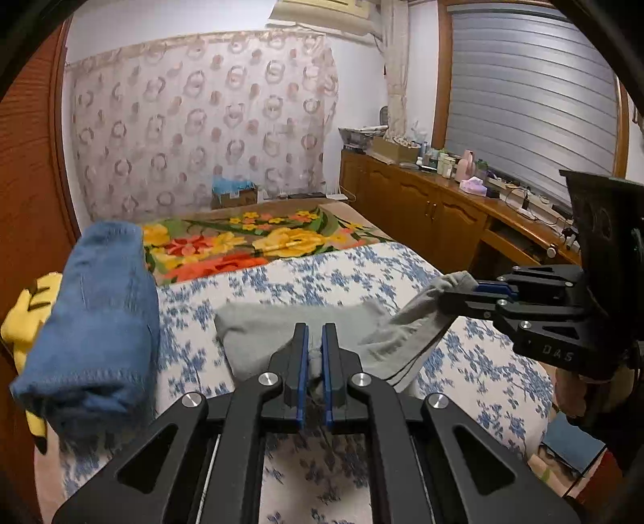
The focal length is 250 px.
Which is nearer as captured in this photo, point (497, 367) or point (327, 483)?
point (327, 483)

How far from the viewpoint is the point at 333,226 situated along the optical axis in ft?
4.144

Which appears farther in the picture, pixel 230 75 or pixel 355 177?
pixel 355 177

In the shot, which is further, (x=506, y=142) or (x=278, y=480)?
(x=506, y=142)

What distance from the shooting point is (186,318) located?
0.324 meters

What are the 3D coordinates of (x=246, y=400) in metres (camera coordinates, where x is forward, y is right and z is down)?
(0.063, -0.020, 0.037)

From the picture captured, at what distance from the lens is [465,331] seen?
330mm

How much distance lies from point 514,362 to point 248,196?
185.5 cm

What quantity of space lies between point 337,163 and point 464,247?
143.4cm

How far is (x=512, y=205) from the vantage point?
1207 mm

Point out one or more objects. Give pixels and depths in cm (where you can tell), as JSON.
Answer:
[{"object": "folded blue denim garment", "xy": [100, 322]}, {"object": "blue-flowered bedspread", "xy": [362, 277], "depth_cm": 43.3}, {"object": "wooden cabinet", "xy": [434, 208], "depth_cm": 141.1}, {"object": "bright flowered blanket", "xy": [249, 238], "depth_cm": 109.1}]

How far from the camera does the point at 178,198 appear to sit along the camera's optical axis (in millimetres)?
1750

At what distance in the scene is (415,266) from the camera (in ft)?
1.564

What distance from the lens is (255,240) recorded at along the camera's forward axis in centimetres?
108.1

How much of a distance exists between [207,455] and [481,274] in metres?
1.678

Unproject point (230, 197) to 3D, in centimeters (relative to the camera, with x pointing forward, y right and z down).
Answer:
(172.2, -64.2, -54.2)

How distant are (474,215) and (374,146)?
1038 mm

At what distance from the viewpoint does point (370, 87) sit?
1861mm
